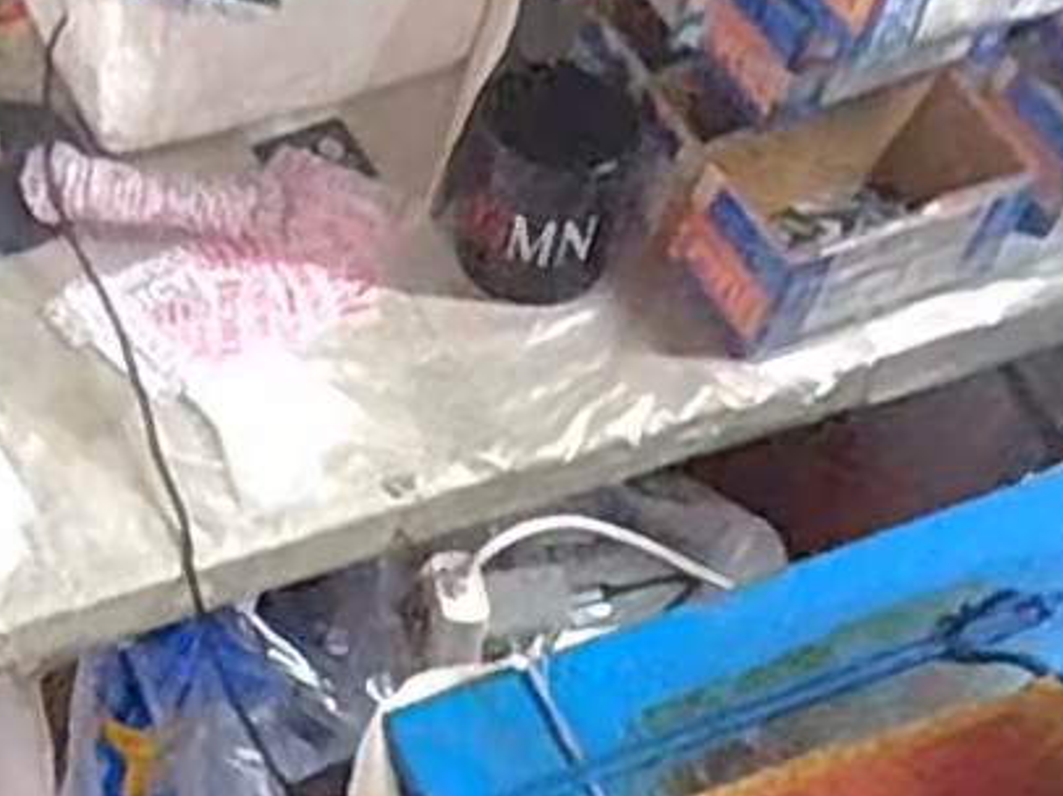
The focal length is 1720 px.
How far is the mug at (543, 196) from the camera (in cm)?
89.6
